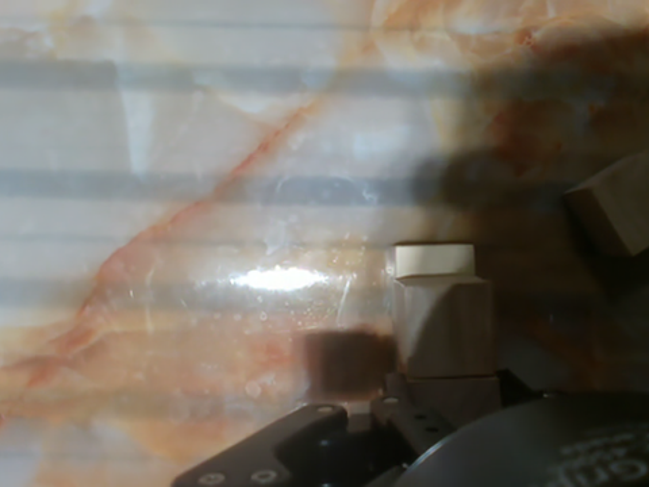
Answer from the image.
Measured from the camera, the surface at x=111, y=54 is 25.7 centimeters away.
The distance from the camera to the surface at x=137, y=204 comes out to 25.7 centimeters.
The distance from the camera to the surface at x=269, y=390 comes out to 25.5 centimeters.
distance from the surface at x=111, y=54 to the surface at x=486, y=98 is roughly 15.6 centimeters
As far as I can tell, the surface at x=537, y=35 is 25.0 centimeters from the camera.
